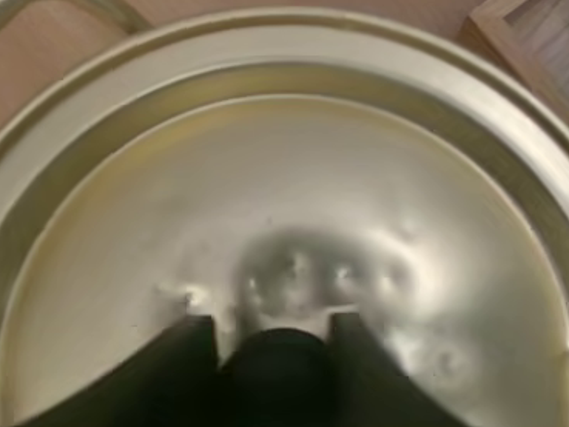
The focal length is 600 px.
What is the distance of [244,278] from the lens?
0.456 feet

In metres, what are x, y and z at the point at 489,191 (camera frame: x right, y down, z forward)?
(0.048, -0.005, 0.136)

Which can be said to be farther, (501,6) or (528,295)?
(501,6)

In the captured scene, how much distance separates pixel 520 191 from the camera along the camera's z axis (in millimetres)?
134

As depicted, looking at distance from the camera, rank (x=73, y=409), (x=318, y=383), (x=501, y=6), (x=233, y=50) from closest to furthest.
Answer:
(x=73, y=409)
(x=318, y=383)
(x=233, y=50)
(x=501, y=6)

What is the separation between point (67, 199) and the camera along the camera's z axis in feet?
0.482

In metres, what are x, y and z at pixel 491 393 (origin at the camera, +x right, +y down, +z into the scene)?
(0.046, 0.041, 0.131)

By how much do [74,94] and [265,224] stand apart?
0.052 metres

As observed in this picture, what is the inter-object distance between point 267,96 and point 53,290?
6.8cm

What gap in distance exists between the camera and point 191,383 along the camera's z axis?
110 millimetres

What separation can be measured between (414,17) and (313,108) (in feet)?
0.313

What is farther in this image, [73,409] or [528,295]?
[528,295]

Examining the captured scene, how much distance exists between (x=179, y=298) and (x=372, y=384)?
63 millimetres

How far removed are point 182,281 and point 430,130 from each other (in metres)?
0.068

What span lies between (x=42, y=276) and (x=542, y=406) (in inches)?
4.71

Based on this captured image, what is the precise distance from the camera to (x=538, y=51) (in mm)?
198

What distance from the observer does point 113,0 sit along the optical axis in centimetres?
14.3

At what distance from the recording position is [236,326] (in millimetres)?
138

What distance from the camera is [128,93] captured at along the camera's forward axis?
14.0 centimetres

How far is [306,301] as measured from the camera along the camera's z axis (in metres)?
0.136

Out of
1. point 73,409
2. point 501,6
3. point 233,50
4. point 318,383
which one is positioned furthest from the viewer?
point 501,6

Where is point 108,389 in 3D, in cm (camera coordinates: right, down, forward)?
(-2.6, 2.7, 9.4)
